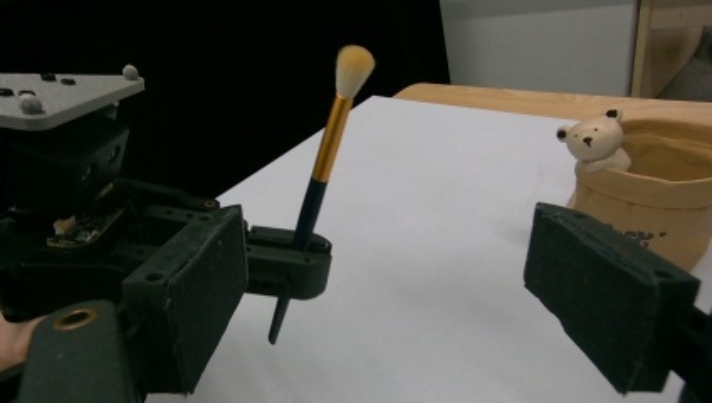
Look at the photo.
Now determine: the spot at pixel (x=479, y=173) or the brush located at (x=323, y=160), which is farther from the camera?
the spot at pixel (x=479, y=173)
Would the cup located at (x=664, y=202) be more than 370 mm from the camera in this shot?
no
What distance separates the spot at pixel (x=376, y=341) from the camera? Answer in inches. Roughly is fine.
10 in
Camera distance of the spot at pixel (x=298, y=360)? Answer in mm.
268 mm
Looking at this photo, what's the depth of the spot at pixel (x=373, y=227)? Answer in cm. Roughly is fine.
36 cm
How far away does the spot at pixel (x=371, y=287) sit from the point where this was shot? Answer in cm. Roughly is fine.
30 cm
